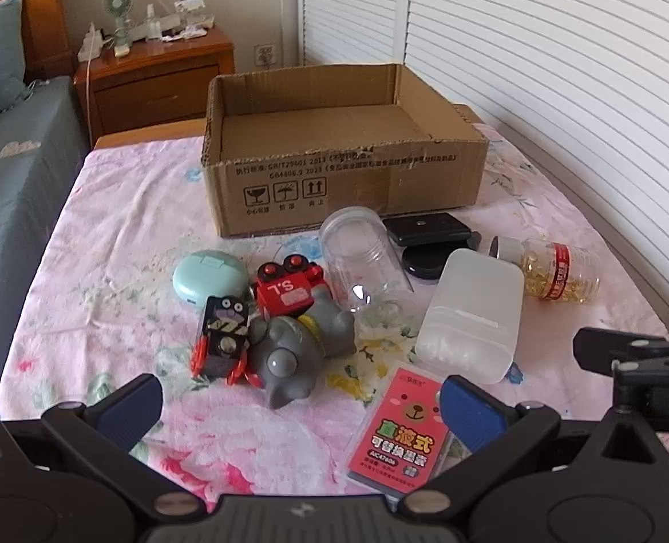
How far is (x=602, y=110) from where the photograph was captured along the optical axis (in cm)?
47.6

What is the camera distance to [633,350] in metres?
0.122

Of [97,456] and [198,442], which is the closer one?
[97,456]

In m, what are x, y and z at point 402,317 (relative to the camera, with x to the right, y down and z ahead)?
(0.051, 0.035, 0.317)

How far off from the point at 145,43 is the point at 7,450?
1.428m

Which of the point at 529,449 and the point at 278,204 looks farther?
the point at 278,204

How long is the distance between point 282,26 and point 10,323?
1.492 metres

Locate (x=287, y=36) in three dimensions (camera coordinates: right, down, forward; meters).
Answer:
(-0.172, -0.937, 1.512)

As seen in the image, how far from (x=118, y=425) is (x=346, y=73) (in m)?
0.533

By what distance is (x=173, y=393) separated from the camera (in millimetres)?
263

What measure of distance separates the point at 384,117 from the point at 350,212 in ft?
0.903

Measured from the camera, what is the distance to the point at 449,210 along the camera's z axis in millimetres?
413

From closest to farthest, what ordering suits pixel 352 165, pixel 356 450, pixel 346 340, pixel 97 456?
pixel 97 456
pixel 356 450
pixel 346 340
pixel 352 165

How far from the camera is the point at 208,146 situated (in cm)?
34.1

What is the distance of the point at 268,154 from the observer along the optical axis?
1.498ft

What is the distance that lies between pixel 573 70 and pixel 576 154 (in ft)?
0.414

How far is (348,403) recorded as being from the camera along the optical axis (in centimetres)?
26.5

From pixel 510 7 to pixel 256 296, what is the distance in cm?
61.9

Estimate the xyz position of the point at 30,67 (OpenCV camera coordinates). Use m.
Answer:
(-0.943, -0.655, 0.973)

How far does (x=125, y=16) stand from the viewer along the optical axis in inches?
42.22

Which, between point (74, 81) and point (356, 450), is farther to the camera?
point (74, 81)

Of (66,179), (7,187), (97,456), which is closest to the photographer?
(97,456)

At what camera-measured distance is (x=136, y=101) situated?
1.087 meters
